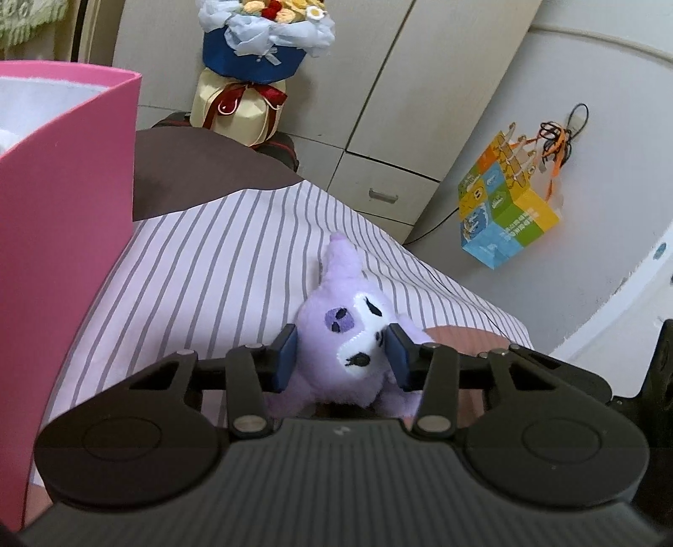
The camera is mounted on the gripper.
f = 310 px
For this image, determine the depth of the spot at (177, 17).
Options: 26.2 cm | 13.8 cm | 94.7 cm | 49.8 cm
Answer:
49.8 cm
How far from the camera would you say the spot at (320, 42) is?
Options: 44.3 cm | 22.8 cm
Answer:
44.3 cm
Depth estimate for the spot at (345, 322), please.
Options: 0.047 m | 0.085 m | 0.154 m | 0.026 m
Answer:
0.154 m
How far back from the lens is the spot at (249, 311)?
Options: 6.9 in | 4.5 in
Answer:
6.9 in
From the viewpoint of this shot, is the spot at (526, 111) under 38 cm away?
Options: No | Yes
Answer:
No
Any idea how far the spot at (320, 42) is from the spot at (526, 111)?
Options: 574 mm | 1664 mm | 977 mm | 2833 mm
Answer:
574 mm
